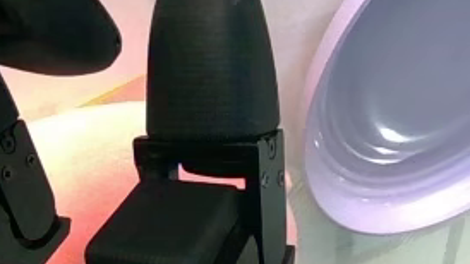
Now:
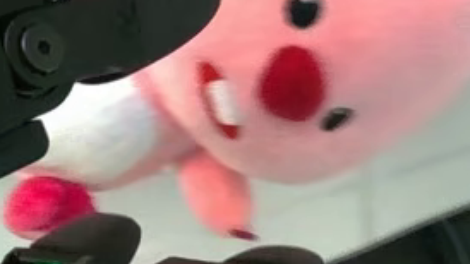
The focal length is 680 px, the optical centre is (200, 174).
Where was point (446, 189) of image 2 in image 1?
out of view
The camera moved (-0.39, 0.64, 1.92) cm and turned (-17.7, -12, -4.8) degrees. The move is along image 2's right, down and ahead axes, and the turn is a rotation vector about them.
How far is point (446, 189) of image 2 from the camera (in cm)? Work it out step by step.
In image 1: out of view, so can't triangulate
Estimated depth ≈ 48.3 cm
